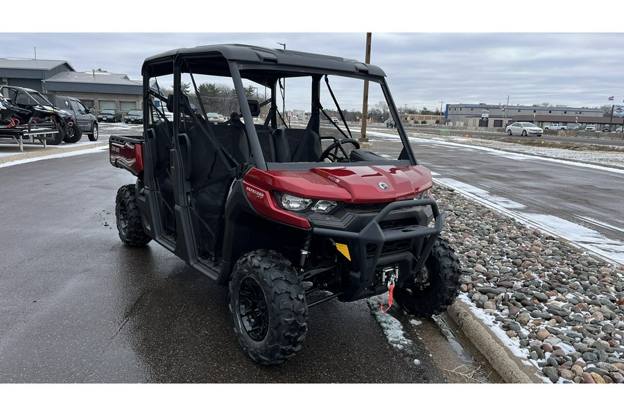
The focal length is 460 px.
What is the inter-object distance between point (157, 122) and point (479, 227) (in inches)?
190

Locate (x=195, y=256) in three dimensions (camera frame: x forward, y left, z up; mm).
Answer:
(4035, 1027, -426)

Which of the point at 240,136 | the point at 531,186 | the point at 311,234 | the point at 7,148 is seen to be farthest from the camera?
the point at 7,148

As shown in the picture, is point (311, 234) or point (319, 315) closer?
point (311, 234)

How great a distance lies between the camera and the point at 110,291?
445 centimetres

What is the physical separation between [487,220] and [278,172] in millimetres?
5253

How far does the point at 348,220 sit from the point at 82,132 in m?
22.5

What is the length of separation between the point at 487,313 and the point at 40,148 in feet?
60.8

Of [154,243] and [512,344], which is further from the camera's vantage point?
[154,243]

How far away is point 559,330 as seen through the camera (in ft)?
12.2

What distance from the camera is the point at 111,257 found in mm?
5430

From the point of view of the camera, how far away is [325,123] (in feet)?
15.1

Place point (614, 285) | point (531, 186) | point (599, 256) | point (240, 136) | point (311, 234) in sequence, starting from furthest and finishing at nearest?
point (531, 186) > point (599, 256) > point (614, 285) > point (240, 136) > point (311, 234)

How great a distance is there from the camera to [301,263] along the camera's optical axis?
3211 millimetres

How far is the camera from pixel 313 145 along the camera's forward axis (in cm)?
462

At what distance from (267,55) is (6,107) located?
1589 centimetres

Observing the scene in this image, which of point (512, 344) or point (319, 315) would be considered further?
point (319, 315)

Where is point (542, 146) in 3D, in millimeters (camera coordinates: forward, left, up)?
(28000, -14150, 3766)

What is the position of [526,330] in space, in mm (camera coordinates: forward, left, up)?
(3707, -1744, -994)

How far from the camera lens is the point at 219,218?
3893mm

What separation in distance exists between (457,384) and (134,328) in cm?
252

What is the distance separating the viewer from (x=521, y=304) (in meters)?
4.20

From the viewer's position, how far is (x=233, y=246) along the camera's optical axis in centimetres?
347
